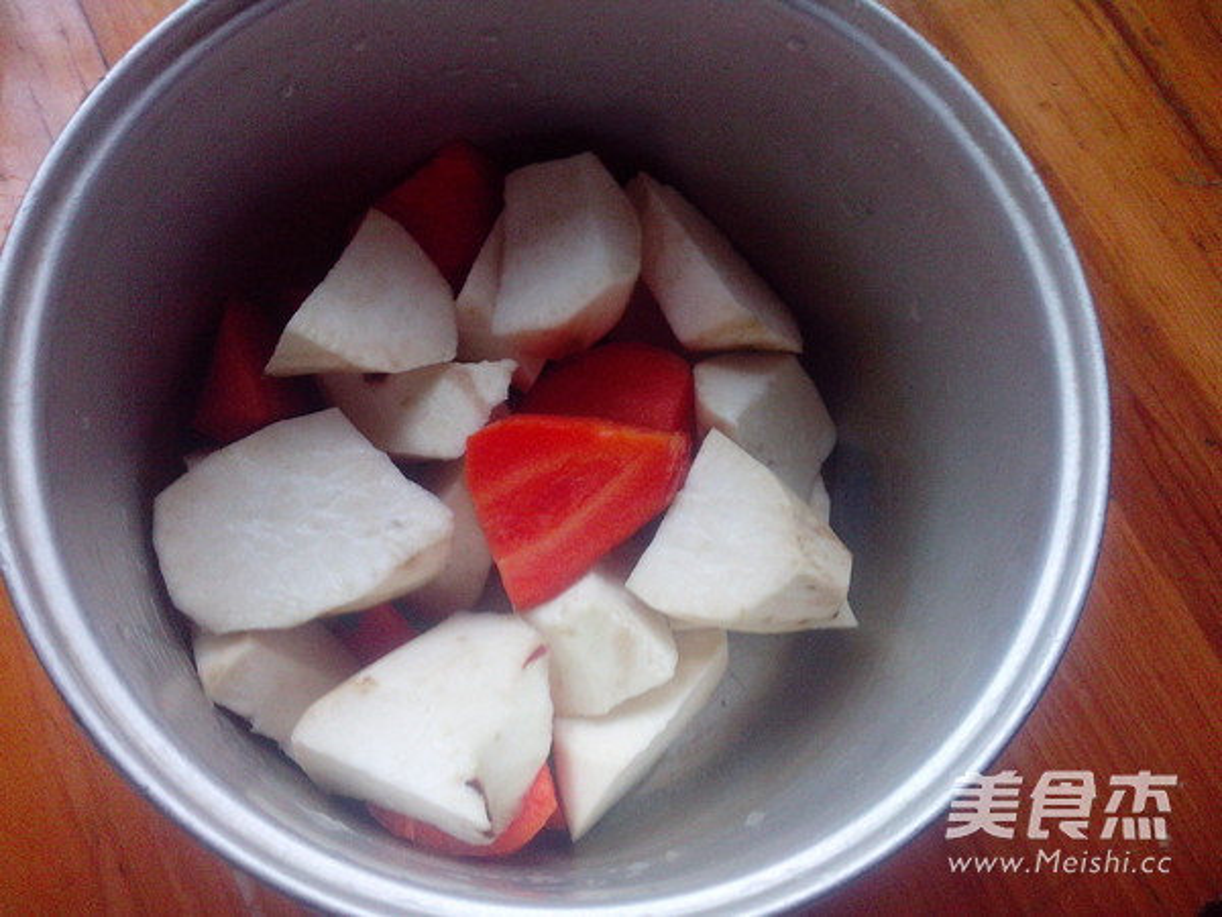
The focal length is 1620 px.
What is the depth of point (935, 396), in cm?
26.7
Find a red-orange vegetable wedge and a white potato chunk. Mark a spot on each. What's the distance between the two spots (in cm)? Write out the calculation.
Red-orange vegetable wedge: at (567, 494), depth ≈ 26.5 cm
White potato chunk: at (296, 528), depth ≈ 25.2 cm
Difference across the image ≈ 4.2 cm
Depth difference = 26.5 - 25.2 = 1.3 cm
Distance = √(difference across the image² + depth difference²) = √(4.2² + 1.3²) = 4.4 cm
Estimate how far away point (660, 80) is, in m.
0.271
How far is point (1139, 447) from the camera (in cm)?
27.8
